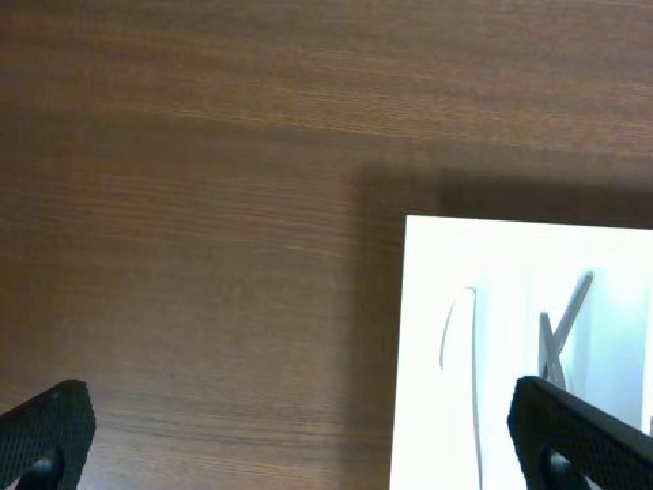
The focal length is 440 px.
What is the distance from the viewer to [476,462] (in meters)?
0.363

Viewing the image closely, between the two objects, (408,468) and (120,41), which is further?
(120,41)

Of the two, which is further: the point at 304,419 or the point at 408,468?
the point at 304,419

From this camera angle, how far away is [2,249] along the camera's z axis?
1.189ft

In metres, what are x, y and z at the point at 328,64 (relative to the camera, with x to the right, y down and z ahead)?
(0.001, -0.150, 0.368)

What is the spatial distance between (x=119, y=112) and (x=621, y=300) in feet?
1.395

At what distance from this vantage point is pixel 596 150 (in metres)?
0.370

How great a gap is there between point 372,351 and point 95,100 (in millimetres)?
315

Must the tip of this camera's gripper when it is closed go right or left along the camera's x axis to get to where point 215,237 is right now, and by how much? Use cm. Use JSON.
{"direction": "left", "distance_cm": 8.7}

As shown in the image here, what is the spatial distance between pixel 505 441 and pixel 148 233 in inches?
13.36

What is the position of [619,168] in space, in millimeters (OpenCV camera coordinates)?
(239, -63, 370)

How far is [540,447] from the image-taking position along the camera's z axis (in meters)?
0.086

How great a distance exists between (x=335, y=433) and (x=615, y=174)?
31.2 cm

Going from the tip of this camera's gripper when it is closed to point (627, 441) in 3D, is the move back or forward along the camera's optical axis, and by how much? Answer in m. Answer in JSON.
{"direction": "back", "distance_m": 0.028}

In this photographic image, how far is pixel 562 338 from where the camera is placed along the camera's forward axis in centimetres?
36.2

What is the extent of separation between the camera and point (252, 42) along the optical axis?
0.368 metres

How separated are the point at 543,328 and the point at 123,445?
1.183 ft

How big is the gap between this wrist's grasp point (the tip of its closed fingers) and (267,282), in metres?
0.273

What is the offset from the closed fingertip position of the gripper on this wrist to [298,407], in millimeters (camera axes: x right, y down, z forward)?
(-18, 101, 269)

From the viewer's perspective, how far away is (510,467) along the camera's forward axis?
36.3 cm

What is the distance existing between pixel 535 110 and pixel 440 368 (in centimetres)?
22.5

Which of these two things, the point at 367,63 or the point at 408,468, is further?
the point at 367,63

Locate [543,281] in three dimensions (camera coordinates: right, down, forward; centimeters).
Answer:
(17.4, 2.9, 36.2)

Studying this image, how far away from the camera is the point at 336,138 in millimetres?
367

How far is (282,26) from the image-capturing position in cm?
36.9
